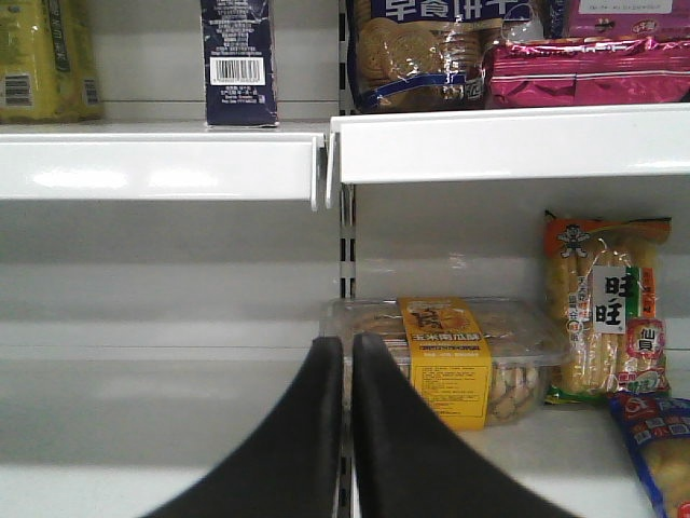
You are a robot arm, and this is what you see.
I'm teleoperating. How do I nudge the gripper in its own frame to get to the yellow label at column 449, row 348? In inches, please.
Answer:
3.9 to the right / 7.8 down / 12.8 forward
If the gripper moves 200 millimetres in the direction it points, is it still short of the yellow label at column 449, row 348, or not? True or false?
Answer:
true
